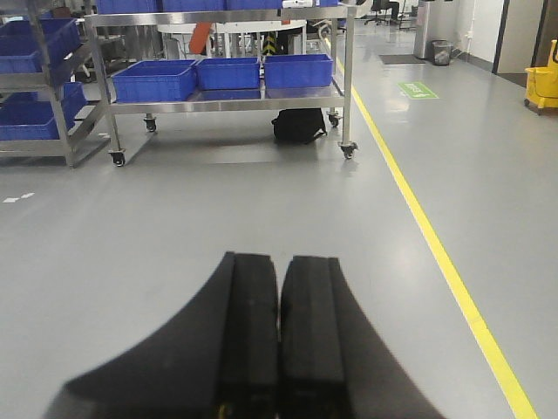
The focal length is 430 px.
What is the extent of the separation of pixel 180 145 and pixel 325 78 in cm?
106.8

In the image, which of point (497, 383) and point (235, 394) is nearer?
point (235, 394)

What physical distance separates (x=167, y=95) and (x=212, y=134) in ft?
2.030

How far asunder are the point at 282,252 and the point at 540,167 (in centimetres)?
168.2

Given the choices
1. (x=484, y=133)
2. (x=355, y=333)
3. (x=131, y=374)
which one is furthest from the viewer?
(x=484, y=133)

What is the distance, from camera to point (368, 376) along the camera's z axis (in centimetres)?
7.6

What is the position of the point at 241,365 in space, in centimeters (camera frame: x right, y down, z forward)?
(-0.6, 3.2, 7.9)

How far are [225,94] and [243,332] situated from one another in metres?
2.702

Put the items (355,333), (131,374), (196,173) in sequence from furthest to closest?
(196,173), (355,333), (131,374)

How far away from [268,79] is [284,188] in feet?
2.856

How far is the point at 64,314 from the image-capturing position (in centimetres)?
147.8

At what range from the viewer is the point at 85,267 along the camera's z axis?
1.723m

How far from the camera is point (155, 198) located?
2254 millimetres

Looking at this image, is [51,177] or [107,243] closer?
[107,243]

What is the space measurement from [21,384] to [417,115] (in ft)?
10.083

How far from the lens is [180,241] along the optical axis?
1.873 metres

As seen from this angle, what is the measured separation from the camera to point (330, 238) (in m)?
1.859

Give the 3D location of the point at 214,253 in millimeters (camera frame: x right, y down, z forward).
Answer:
(-237, 264, 1778)

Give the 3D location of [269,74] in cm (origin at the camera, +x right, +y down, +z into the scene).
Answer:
(-1.7, -74.5, 280.2)

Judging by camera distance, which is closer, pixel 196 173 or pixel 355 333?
pixel 355 333

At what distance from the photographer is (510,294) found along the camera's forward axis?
151.3cm

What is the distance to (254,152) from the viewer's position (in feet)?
9.182

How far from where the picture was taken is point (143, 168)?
2.615 meters
